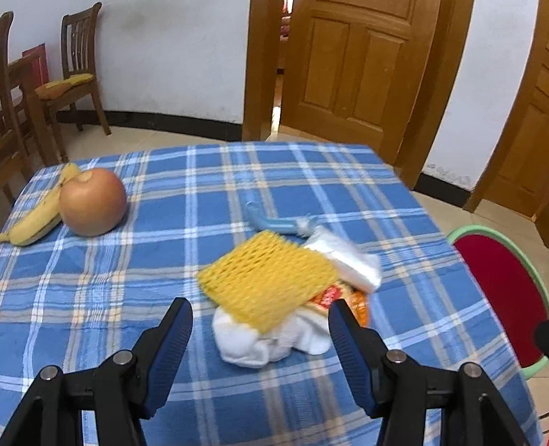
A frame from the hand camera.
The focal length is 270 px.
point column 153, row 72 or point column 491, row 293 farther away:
point column 153, row 72
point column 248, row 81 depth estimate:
123.5 cm
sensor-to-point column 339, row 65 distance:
133.4 cm
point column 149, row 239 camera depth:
24.6 cm
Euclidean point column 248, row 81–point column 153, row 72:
59.4 cm
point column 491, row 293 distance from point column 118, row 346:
55.9 cm
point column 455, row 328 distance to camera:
20.7 cm
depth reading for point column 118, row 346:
16.7 cm
